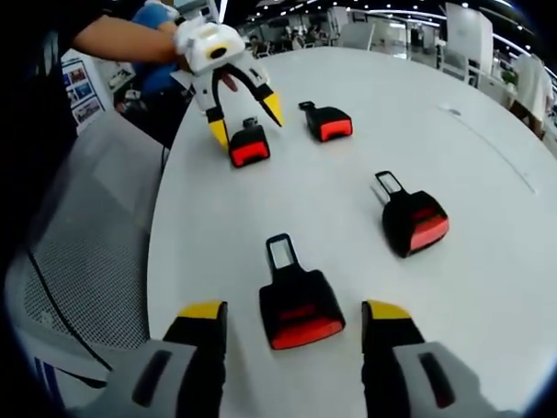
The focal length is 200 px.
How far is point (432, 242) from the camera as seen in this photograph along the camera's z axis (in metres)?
0.117

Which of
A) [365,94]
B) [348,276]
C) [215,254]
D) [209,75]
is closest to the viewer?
[348,276]

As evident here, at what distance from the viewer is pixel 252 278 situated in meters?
0.154

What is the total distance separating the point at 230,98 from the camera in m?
0.507

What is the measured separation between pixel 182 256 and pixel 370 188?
21.0 centimetres

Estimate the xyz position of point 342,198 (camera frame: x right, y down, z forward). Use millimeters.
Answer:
(62, -10, 182)

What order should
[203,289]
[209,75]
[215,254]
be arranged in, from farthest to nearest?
[209,75]
[215,254]
[203,289]

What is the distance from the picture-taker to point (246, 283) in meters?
0.152

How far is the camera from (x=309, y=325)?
9.7cm

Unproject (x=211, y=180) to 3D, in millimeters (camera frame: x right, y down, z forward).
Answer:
(-91, -40, 254)

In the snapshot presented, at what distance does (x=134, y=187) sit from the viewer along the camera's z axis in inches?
10.58

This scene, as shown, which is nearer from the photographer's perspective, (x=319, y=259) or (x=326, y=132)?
(x=319, y=259)

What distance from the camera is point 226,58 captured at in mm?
197

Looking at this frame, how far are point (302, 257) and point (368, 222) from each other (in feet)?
0.217

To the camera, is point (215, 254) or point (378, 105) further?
point (378, 105)

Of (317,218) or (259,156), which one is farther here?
(259,156)

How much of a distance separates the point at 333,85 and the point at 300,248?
0.434 meters

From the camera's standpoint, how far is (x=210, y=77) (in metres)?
0.220

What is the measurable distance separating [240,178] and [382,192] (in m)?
0.167

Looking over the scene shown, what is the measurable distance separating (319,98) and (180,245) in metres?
0.370

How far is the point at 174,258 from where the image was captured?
0.187 m

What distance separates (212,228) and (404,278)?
189 mm

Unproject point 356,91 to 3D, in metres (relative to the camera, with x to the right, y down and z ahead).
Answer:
(0.172, -0.270, 0.357)
